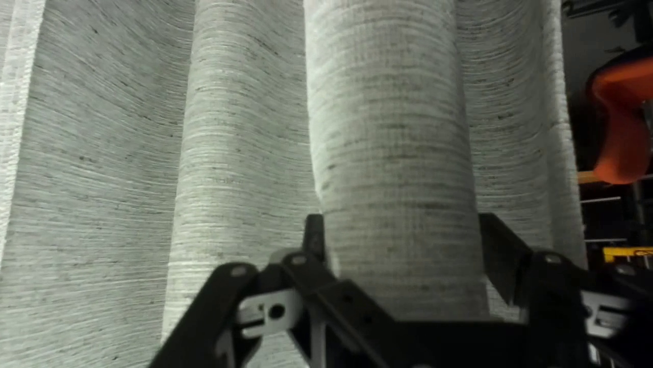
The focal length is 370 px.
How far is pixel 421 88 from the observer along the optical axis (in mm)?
142

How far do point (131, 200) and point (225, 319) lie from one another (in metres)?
0.221

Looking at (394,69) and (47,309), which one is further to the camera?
(47,309)

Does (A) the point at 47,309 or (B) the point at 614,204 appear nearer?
(A) the point at 47,309

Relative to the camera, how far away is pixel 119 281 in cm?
26.2

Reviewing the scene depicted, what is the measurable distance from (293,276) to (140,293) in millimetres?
212

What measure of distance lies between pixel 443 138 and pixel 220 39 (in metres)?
0.188

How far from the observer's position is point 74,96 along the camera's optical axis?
24.6 cm

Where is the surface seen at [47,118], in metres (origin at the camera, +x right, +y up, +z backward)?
(-0.170, 0.040, -0.227)

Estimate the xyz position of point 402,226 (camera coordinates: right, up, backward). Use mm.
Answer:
(26, -15, -132)

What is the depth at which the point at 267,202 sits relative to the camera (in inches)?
10.30

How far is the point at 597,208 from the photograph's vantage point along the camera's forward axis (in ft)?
11.292

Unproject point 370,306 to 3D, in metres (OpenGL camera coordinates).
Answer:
(0.010, -0.030, -0.092)

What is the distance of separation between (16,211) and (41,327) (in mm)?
68

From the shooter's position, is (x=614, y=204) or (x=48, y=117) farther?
(x=614, y=204)

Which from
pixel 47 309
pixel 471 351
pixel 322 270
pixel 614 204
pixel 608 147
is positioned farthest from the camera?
pixel 614 204

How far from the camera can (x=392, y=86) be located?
0.464ft

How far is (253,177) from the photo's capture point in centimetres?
25.8

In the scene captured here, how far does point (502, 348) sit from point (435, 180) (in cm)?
6.4

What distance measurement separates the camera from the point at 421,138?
0.453 feet

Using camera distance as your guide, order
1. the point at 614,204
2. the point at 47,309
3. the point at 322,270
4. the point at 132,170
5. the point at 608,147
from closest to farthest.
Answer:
the point at 322,270
the point at 47,309
the point at 132,170
the point at 608,147
the point at 614,204

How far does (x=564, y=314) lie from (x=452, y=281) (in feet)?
0.142

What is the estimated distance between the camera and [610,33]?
2491 mm
